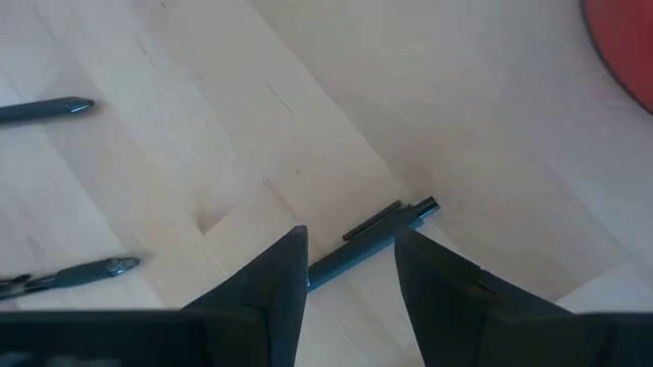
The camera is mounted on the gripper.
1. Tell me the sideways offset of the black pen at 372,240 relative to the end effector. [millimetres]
right: 10 mm
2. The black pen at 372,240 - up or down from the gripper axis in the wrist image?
down
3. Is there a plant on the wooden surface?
No, there is no plant in view.
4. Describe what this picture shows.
A dark gripper is positioned around a dark pen on a light wooden surface, with two more pens at the left and part of a red object at the upper right.
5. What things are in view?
Three dark pens, a red object, gripper fingers, wooden surface
